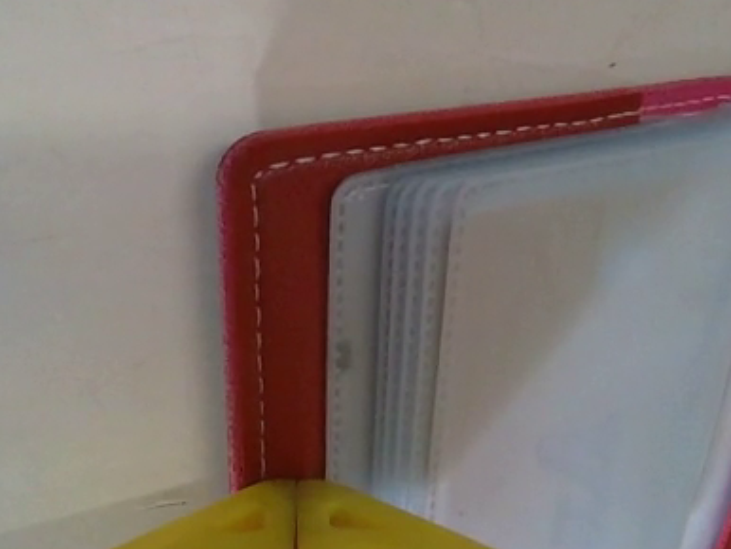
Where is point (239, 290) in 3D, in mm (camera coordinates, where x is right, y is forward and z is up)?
(-14, 79, -2)

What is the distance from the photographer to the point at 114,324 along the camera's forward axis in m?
0.08

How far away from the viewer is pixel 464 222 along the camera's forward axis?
8.3 centimetres

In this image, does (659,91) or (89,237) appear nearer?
(89,237)

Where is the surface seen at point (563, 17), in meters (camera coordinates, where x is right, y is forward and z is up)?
(0.024, 0.092, 0.031)

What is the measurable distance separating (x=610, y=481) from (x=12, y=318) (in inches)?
3.46

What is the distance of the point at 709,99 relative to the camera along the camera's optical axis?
4.22 inches

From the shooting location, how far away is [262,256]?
0.08 m

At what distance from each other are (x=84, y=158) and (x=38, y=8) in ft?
0.05

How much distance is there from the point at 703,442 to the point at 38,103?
0.361 ft

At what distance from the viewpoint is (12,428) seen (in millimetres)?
77

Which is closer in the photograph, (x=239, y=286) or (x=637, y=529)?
(x=239, y=286)

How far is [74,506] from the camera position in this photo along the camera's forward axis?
85mm

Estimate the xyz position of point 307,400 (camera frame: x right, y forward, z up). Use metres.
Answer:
(-0.007, 0.088, -0.015)

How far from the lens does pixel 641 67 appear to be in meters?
0.10

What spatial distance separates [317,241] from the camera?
0.08 metres

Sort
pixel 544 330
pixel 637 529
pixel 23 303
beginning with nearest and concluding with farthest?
pixel 23 303 < pixel 544 330 < pixel 637 529

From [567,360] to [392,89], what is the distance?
1.68 inches

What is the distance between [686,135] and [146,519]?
0.272 ft

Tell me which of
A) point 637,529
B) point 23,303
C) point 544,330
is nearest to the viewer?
point 23,303

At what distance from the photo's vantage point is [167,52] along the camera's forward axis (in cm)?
7.0

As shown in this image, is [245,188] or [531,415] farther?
[531,415]

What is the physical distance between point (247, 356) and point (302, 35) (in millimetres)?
35
